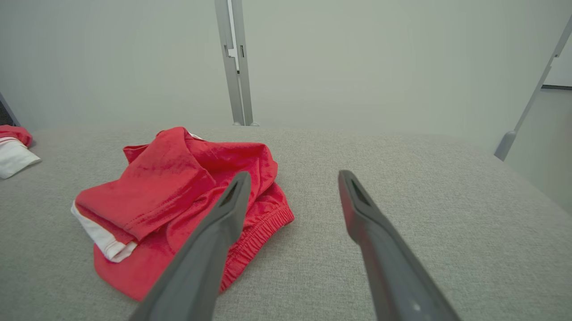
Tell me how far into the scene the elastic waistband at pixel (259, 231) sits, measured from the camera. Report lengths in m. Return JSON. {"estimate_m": 0.199}
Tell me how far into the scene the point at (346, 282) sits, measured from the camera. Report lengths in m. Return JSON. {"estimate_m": 0.191}
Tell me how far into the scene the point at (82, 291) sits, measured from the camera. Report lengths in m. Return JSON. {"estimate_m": 0.187}
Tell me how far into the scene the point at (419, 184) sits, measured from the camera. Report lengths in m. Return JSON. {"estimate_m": 0.298}
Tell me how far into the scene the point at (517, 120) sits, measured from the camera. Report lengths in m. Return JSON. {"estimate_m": 0.731}
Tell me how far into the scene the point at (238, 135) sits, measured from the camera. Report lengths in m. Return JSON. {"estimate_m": 0.434}
